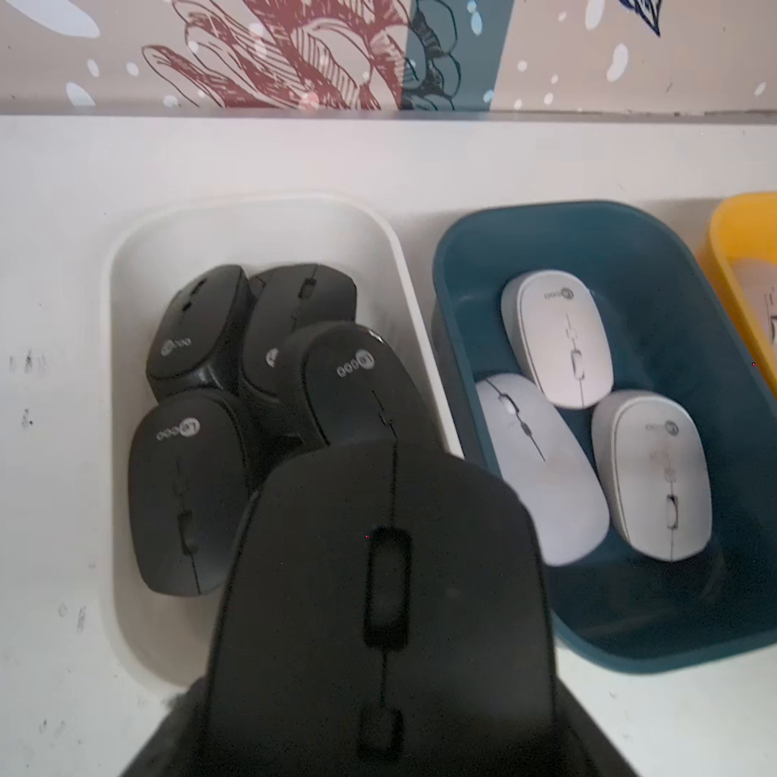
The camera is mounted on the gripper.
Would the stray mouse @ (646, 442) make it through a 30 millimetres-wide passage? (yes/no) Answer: no
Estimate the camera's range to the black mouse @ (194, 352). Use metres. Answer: ~0.265 metres
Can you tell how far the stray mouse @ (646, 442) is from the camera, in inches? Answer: ~11.0 inches
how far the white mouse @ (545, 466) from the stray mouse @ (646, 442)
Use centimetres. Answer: ~6.2 centimetres
